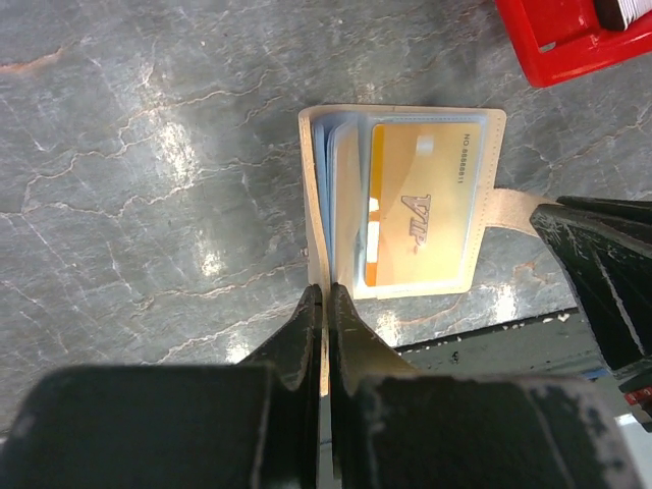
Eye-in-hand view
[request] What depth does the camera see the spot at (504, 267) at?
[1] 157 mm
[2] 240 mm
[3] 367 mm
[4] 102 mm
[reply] 2
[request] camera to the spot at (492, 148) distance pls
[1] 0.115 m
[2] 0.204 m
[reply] 2
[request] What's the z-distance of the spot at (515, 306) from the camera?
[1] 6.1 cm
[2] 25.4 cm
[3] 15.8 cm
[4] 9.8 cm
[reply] 2
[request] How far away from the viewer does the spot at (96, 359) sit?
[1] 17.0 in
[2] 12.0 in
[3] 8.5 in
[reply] 3
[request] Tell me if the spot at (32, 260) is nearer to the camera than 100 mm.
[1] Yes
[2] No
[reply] 2
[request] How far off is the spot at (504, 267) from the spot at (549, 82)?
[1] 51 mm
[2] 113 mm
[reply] 2
